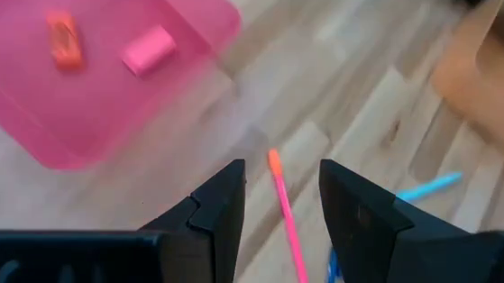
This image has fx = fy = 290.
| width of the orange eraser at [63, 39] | 2.3 cm. |
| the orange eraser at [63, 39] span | 5.4 cm. |
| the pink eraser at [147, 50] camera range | 28.0 cm. |
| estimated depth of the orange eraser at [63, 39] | 25.9 cm. |
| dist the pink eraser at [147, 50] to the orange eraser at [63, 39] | 7.1 cm. |
